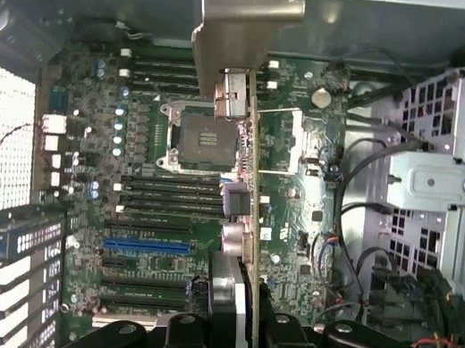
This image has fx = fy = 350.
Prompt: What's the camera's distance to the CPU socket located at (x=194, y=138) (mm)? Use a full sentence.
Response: In camera coordinates, the CPU socket located at (x=194, y=138) has a depth of 364mm.

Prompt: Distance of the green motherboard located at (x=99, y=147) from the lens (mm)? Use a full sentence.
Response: The camera is separated from the green motherboard located at (x=99, y=147) by 360mm.

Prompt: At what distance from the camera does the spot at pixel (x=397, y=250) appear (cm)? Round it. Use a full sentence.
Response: The z-distance from the camera to the spot at pixel (x=397, y=250) is 37cm.

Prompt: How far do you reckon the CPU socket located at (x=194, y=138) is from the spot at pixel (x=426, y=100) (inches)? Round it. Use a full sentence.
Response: The distance of the CPU socket located at (x=194, y=138) from the spot at pixel (x=426, y=100) is about 9in.

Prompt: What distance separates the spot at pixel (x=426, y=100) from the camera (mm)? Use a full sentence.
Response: The distance from the camera to the spot at pixel (x=426, y=100) is 347mm.

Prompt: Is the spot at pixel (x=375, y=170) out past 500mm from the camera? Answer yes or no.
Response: no

